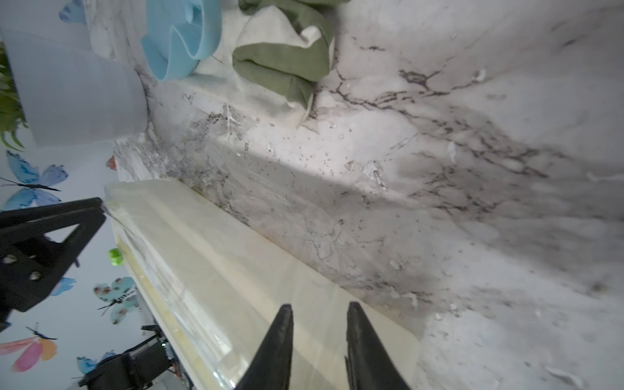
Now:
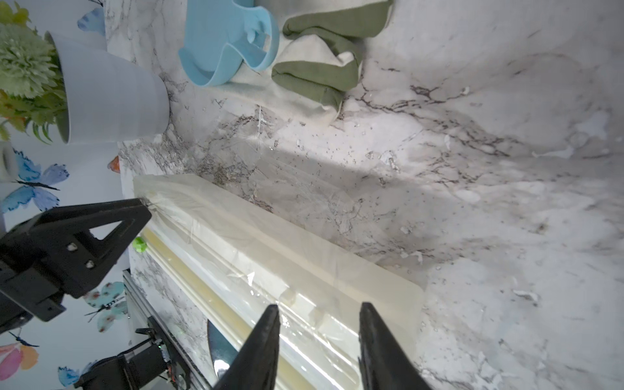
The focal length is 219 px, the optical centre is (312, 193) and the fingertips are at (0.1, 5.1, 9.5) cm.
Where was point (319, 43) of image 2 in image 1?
[279, 17]
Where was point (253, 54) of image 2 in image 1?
[195, 37]
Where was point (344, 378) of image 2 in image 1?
out of view
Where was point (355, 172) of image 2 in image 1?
[333, 186]
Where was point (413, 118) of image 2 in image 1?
[404, 117]
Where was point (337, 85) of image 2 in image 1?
[304, 73]
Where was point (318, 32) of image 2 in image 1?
[276, 2]
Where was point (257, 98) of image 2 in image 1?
[219, 93]
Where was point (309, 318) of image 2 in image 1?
out of view
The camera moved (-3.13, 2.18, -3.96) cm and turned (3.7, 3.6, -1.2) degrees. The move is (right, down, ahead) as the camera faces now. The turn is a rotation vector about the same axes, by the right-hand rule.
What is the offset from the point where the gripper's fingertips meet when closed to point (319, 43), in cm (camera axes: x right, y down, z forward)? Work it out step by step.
Same point in image 1: (279, 17)
Lens distortion: small
With the camera's turn undone = (279, 17) rotated by (-3.7, -3.6, 1.2) degrees = (270, 37)
Disparity in x = 270 - 319 = -49 px
Pixels from centre = 270 - 312 = -42 px
Depth = (focal length * move right - pixels from centre * move ahead) / disparity = (219 * (-3.13) - (-42) * (-3.96)) / (-49) = (-685.47 - 166.32) / (-49) = -851.79 / (-49) = 17.4 cm
Right of the camera ~ 0.5 cm
Down from the camera ~ -11.2 cm
From the fingertips = (right, down, depth) - fingertips = (0.5, -11.2, 17.4) - (0.1, 5.1, 9.5) = (0.4, -16.3, 7.9) cm
Would closing now pinch that exact spot? no
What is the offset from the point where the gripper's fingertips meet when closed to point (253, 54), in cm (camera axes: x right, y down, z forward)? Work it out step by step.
Same point in image 1: (195, 37)
Lens distortion: small
With the camera's turn undone = (195, 37) rotated by (-3.7, -3.6, 1.2) degrees = (185, 50)
Disparity in x = 185 - 253 = -68 px
Pixels from centre = 185 - 312 = -127 px
Depth = (focal length * move right - pixels from centre * move ahead) / disparity = (219 * (-3.13) - (-127) * (-3.96)) / (-68) = (-685.47 - 502.92) / (-68) = -1188.39 / (-68) = 17.5 cm
Right of the camera ~ -4.8 cm
Down from the camera ~ -10.4 cm
From the fingertips = (right, down, depth) - fingertips = (-4.8, -10.4, 17.5) - (0.1, 5.1, 9.5) = (-4.9, -15.5, 8.0) cm
Would closing now pinch that exact spot? no
